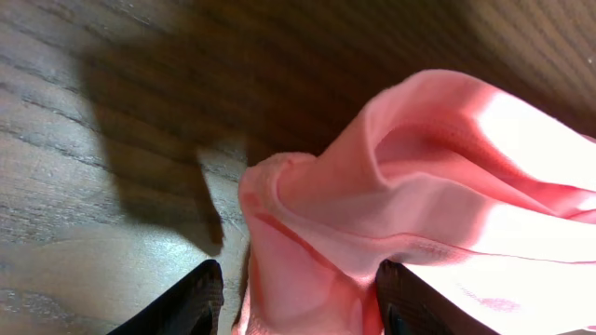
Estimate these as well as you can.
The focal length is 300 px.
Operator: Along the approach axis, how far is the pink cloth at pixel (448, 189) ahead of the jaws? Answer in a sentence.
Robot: The forward distance from the fingertips along the approach axis to the pink cloth at pixel (448, 189) is 14mm.
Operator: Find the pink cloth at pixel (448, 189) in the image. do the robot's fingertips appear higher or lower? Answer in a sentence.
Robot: In the image, the robot's fingertips appear lower than the pink cloth at pixel (448, 189).
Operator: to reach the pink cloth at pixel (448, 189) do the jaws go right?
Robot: yes
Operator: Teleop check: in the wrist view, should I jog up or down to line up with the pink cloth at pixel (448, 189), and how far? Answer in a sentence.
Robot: Looking through the wrist camera, the vertical separation between the gripper's forward line and the pink cloth at pixel (448, 189) is 23mm up.
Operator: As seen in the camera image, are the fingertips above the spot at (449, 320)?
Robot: Yes.
